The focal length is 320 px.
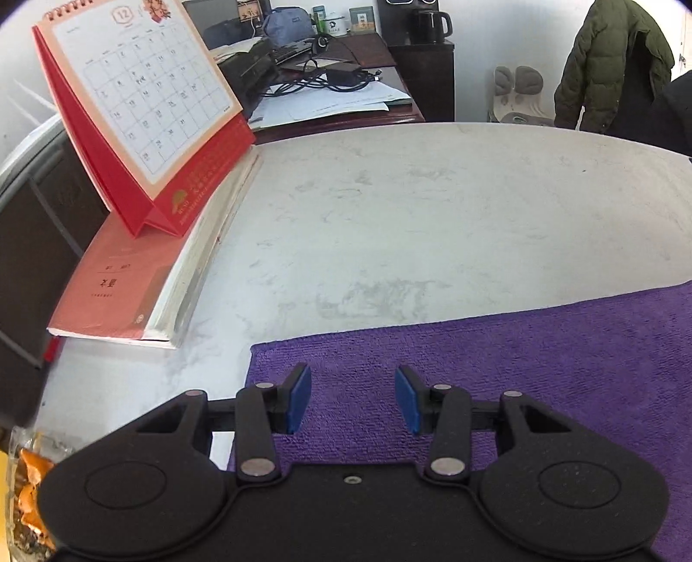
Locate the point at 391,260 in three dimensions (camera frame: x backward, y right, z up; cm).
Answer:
(-23.4, 2.8, 2.7)

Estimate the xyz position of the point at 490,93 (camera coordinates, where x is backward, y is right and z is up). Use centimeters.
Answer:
(-143.6, 77.1, 114.4)

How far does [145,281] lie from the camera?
22.3cm

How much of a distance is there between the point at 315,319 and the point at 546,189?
0.807 ft

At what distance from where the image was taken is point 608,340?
0.17 m

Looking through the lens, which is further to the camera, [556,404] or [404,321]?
[404,321]

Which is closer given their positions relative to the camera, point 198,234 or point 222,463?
point 222,463

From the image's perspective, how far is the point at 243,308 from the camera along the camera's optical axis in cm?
23.0

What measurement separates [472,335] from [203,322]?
0.19 meters

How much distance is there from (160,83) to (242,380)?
25.7 centimetres

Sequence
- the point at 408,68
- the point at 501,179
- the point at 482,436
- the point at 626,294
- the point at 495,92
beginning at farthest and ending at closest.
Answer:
1. the point at 495,92
2. the point at 408,68
3. the point at 501,179
4. the point at 626,294
5. the point at 482,436

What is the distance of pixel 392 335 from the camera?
0.20m

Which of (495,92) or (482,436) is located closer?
(482,436)

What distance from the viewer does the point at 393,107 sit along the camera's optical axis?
462mm

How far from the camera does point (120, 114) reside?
0.559 feet

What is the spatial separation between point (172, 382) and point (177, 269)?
85 mm

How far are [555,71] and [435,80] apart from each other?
82.9cm

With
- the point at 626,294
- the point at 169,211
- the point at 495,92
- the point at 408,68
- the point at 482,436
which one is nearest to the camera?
the point at 482,436

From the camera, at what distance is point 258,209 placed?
300mm

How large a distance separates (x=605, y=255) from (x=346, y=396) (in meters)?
0.23

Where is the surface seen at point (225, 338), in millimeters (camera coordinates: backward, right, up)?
(-217, -91, -29)

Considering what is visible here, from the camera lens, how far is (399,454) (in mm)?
153

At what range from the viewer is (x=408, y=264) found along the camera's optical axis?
23.0cm
